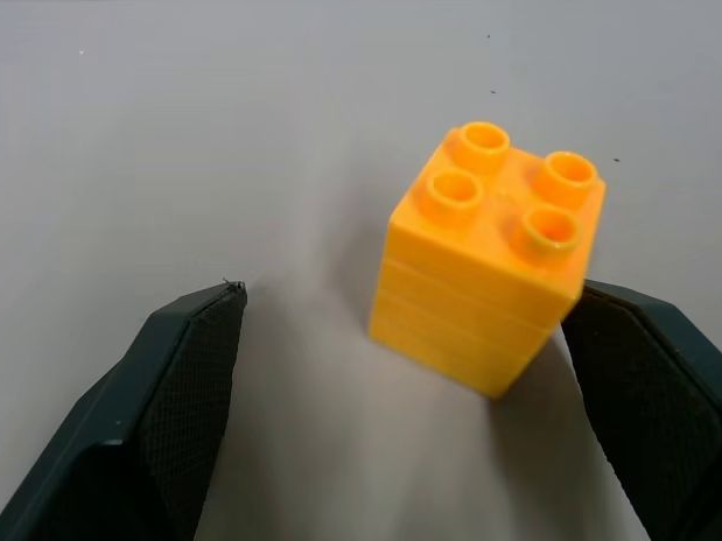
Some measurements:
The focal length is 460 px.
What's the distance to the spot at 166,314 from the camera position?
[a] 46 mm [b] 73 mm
b
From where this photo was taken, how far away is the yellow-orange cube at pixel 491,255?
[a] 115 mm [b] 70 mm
b
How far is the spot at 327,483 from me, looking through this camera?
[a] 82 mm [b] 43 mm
a
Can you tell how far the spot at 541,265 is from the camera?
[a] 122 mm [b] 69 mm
b
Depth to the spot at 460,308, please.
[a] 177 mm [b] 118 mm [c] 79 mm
c
